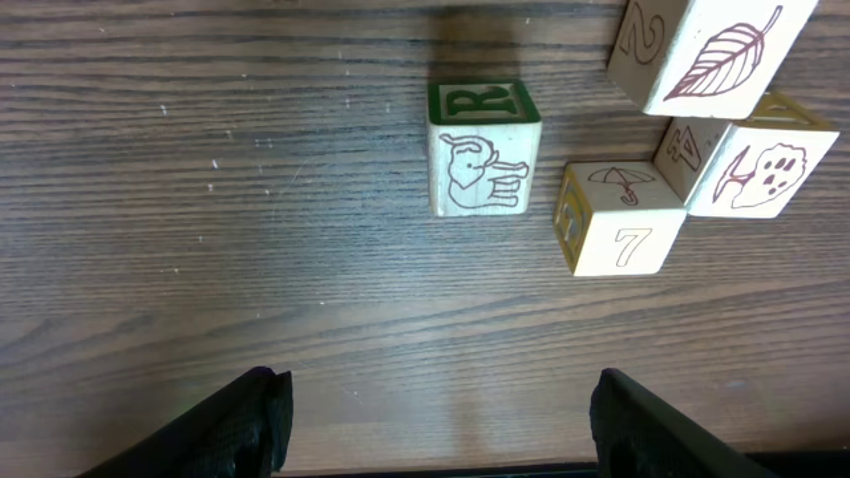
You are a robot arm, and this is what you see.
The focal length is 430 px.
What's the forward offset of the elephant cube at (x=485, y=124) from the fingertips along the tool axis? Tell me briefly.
Looks like 0.043 metres.

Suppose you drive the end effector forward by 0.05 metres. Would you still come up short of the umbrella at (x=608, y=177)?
yes

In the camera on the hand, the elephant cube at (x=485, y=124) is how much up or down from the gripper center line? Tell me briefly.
Target offset 0.050 metres up.

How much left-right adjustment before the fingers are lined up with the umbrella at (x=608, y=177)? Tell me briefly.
From here, 0.063 metres right.

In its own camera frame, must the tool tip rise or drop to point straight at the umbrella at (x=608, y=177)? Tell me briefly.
It's up.

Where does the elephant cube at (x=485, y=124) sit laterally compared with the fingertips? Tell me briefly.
About 0.016 metres right.

